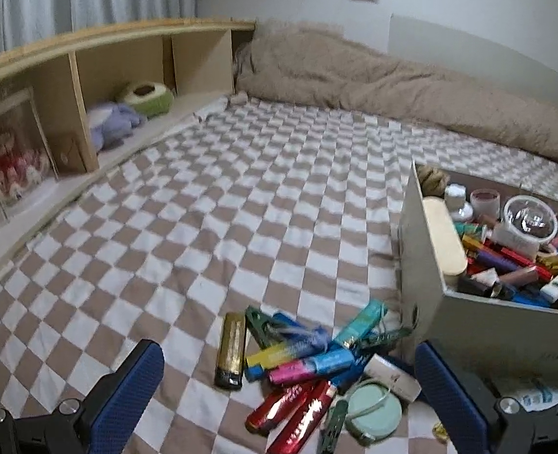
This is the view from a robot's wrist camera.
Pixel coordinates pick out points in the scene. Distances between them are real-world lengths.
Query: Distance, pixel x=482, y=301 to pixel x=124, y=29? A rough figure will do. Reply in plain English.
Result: The Euclidean distance from pixel x=482, y=301 to pixel x=124, y=29 measures 71 centimeters.
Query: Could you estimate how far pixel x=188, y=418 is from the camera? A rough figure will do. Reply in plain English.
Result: The estimated depth of pixel x=188, y=418 from the camera is 20 centimeters.
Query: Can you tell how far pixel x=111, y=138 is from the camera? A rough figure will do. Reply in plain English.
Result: From where the picture was taken, pixel x=111, y=138 is about 59 centimeters away.
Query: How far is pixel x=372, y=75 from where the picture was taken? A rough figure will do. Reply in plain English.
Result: The camera is separated from pixel x=372, y=75 by 95 centimeters.
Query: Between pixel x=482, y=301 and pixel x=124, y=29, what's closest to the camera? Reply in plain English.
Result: Depth-wise, of pixel x=482, y=301 and pixel x=124, y=29, the nearer is pixel x=482, y=301.
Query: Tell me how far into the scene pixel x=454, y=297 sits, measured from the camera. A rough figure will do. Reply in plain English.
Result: In camera coordinates, pixel x=454, y=297 has a depth of 19 centimeters.
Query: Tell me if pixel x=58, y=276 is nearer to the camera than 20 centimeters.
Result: No.
